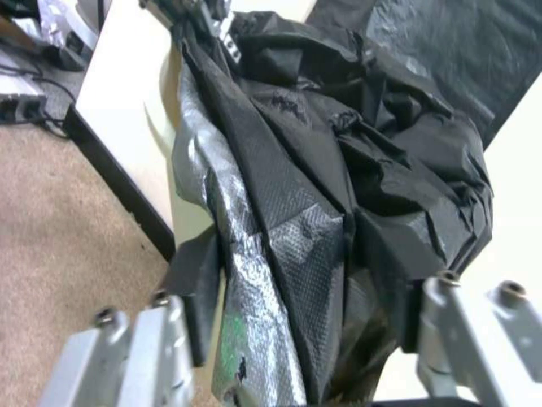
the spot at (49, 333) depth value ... 41.6 cm
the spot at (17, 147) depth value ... 58.3 cm
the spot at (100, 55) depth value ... 69.0 cm
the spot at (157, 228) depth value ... 68.4 cm
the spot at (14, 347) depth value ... 38.0 cm
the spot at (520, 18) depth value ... 38.2 cm
